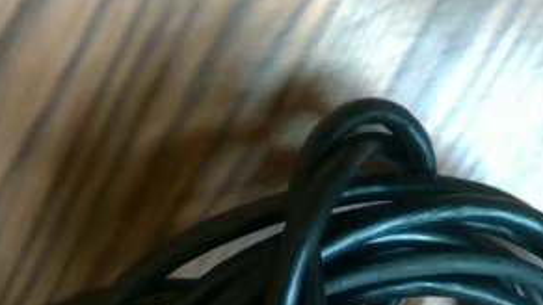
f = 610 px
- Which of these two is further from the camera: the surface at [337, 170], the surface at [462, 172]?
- Between the surface at [462, 172] and the surface at [337, 170], the one that lies farther from the camera is the surface at [462, 172].
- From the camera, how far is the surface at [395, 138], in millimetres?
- The surface at [395, 138] is at a depth of 116mm.
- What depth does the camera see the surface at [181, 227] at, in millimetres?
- In camera coordinates, the surface at [181, 227] has a depth of 125mm.
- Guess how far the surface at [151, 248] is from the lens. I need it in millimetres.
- The distance from the camera to the surface at [151, 248] is 125mm.
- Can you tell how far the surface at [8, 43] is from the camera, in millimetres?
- Relative to the camera, the surface at [8, 43] sits at a depth of 112mm.
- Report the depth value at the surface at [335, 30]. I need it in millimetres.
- From the lens, the surface at [335, 30] is about 121mm away.
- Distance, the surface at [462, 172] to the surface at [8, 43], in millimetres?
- Measured point to point, the surface at [462, 172] and the surface at [8, 43] are 94mm apart.
